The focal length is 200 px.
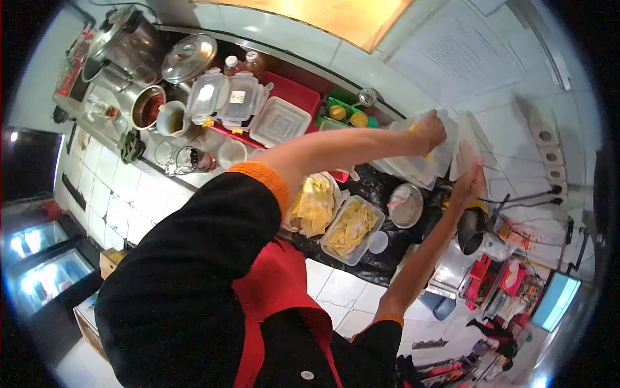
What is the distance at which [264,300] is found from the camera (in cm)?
20.3

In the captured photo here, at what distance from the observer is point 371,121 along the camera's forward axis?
59.7 cm

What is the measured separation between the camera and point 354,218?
0.73 m

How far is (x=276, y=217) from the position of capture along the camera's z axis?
225 mm

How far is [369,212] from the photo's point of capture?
761mm

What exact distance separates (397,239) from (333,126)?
0.54m

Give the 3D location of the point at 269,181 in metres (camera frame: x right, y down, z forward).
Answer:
(-0.040, -0.014, 0.214)

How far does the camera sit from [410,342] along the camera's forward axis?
1.98 m

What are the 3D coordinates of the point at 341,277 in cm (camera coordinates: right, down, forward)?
(33.4, 77.4, 173.7)

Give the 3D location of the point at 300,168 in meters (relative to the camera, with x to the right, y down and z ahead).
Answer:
(-0.008, -0.036, 0.269)

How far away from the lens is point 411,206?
78.5 centimetres

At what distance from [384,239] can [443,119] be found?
0.49 m

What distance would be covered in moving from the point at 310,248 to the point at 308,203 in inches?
7.34

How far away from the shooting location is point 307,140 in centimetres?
27.4

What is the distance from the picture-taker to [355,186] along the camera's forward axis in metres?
0.75
